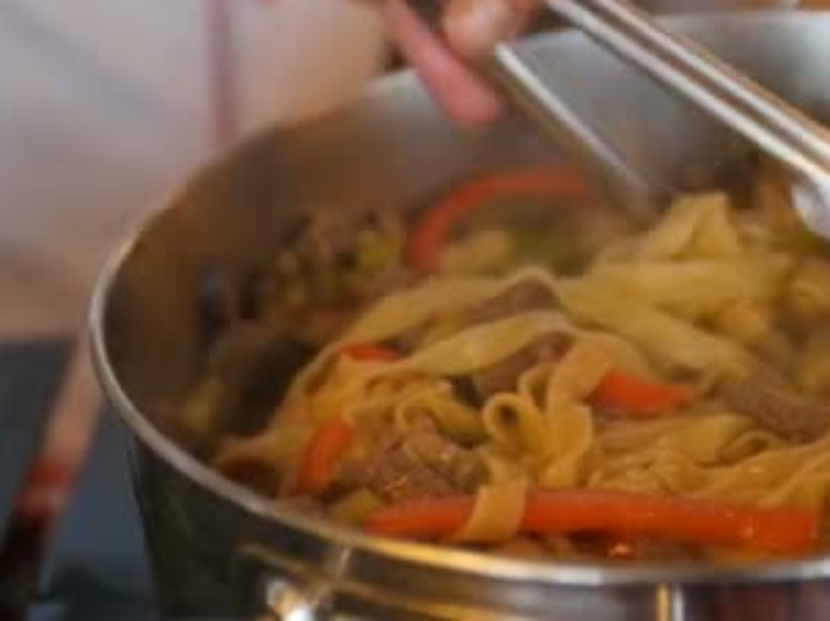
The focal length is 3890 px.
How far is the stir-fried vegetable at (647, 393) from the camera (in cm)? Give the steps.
Endpoints: (596, 384), (685, 406)
True size: about 2.1 cm
Size in pixels = sqrt((685 - 596)^2 + (406 - 384)^2) = 92 px
Depth = focal length * true size / size in pixels = 3890 * 2.1 / 92 = 88.8 cm
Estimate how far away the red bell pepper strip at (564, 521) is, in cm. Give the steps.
Endpoints: (376, 512), (818, 532)
True size: about 9.4 cm
Size in pixels = sqrt((818 - 376)^2 + (532 - 512)^2) = 442 px
Depth = focal length * true size / size in pixels = 3890 * 9.4 / 442 = 82.7 cm
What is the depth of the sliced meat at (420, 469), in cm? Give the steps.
Endpoints: (336, 478), (482, 463)
True size: about 3.2 cm
Size in pixels = sqrt((482 - 336)^2 + (478 - 463)^2) = 147 px
Depth = focal length * true size / size in pixels = 3890 * 3.2 / 147 = 84.7 cm
